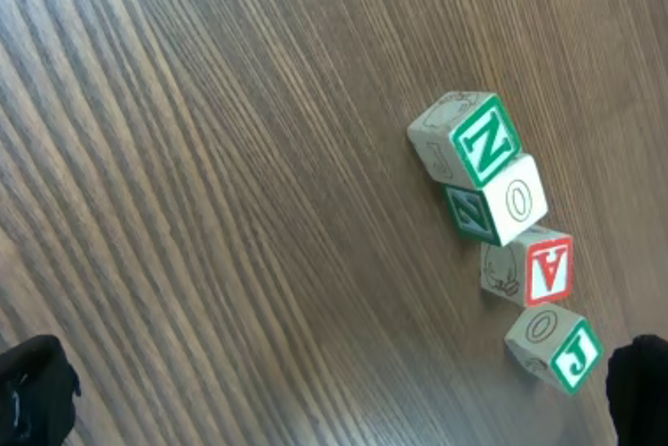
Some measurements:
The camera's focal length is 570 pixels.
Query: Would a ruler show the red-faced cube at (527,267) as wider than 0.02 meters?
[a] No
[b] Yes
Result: [b] Yes
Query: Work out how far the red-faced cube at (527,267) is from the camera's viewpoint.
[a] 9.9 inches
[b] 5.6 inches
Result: [a] 9.9 inches
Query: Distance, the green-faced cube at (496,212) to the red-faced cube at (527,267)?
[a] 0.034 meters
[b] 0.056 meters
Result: [a] 0.034 meters
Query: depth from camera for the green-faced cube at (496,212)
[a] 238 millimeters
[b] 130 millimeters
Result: [a] 238 millimeters
